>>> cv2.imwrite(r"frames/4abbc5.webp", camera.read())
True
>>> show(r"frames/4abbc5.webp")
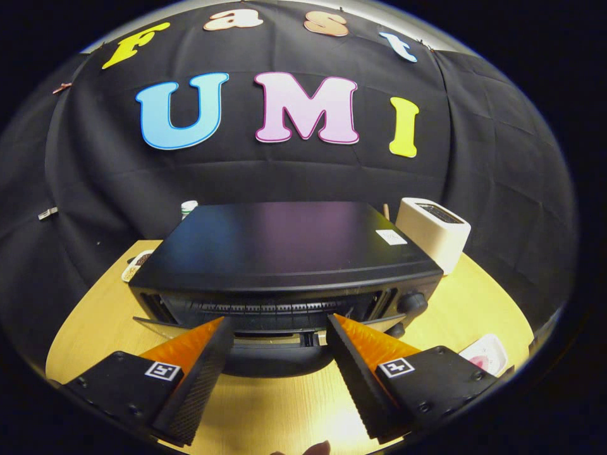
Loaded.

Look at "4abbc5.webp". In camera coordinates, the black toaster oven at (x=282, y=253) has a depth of 21.5 centimeters.
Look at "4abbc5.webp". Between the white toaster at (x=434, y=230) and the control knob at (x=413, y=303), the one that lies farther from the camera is the white toaster.
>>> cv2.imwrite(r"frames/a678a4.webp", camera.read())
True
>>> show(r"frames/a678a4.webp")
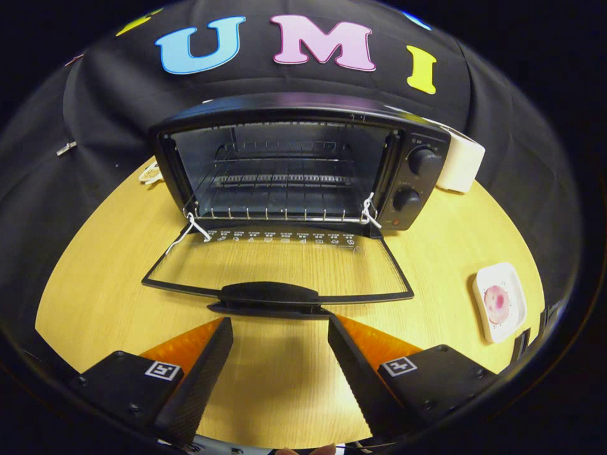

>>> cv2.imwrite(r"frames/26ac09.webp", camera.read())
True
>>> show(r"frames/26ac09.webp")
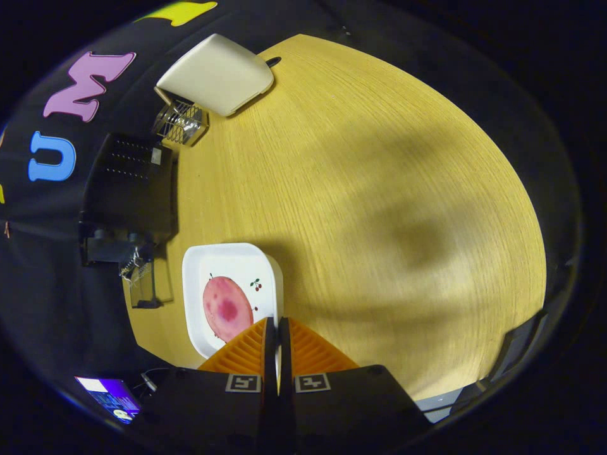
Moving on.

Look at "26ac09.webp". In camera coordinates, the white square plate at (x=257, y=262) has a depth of 17.4 centimeters.
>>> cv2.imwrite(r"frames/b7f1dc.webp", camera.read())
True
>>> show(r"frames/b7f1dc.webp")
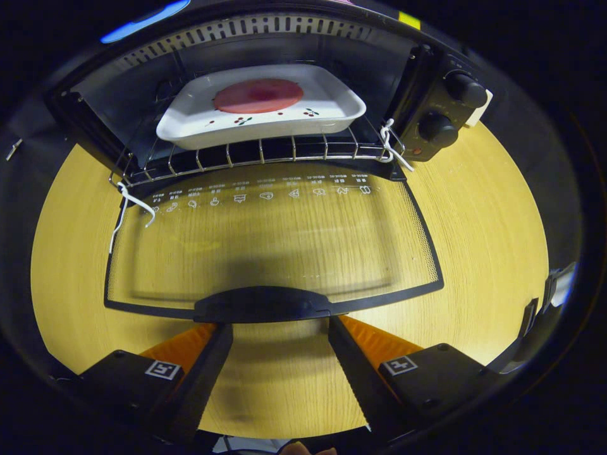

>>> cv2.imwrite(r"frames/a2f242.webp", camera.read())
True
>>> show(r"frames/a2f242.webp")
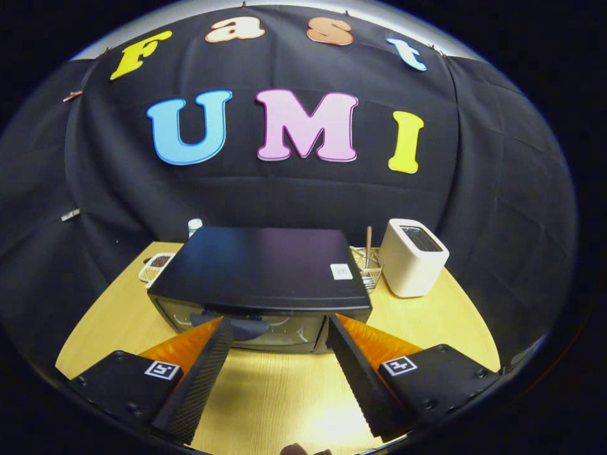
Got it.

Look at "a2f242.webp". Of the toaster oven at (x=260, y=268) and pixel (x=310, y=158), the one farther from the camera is pixel (x=310, y=158).
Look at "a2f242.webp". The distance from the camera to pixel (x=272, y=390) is 21.5 centimeters.
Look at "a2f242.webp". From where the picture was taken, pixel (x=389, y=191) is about 77.9 centimeters away.
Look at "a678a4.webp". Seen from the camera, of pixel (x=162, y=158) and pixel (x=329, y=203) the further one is pixel (x=329, y=203).
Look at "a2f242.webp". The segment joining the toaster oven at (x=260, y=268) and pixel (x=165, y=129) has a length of 71.2 centimeters.
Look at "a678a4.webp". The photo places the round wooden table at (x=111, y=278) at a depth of 23.1 centimeters.
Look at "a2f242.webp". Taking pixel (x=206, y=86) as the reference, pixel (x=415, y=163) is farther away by 22.2 centimeters.
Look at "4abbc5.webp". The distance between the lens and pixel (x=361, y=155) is 70.0 centimeters.
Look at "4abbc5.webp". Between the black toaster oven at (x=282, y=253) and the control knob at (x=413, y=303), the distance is 16.5 centimeters.
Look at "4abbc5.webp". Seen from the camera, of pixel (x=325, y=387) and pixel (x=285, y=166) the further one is pixel (x=285, y=166).
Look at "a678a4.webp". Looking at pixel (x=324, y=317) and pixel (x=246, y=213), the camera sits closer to pixel (x=324, y=317).
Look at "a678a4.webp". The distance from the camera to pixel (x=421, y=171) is 21.2 centimeters.
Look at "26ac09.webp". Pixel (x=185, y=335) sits 28.5 centimeters from the camera.
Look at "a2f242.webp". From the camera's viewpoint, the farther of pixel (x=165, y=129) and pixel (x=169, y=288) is pixel (x=165, y=129).
